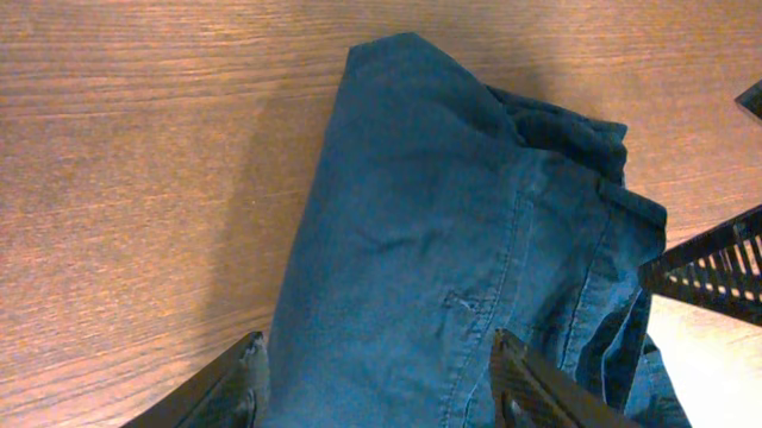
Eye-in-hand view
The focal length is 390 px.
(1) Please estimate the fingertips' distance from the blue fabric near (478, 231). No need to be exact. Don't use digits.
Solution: seventeen centimetres
